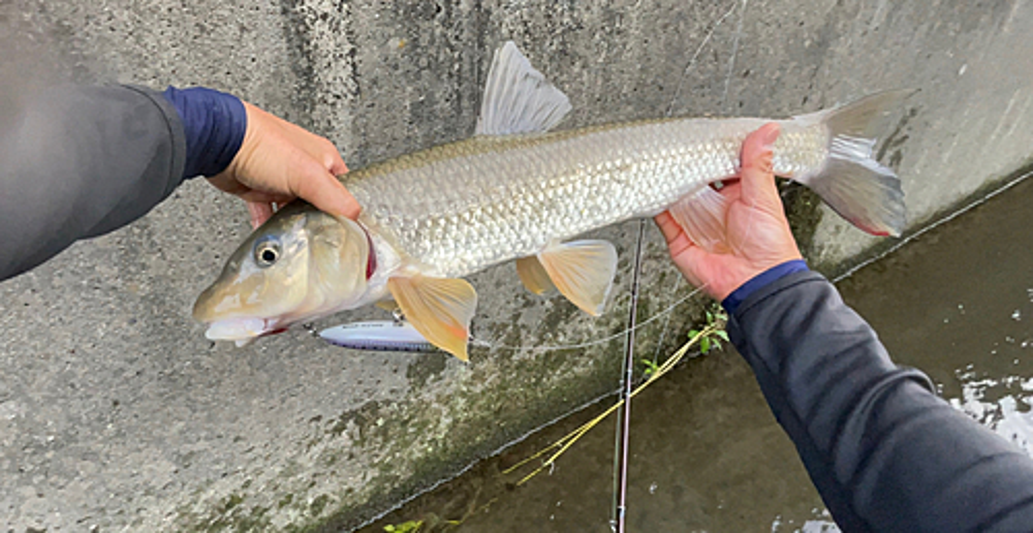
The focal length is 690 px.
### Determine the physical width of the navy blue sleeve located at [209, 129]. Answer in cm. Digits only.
6.5

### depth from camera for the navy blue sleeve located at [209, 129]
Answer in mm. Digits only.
509

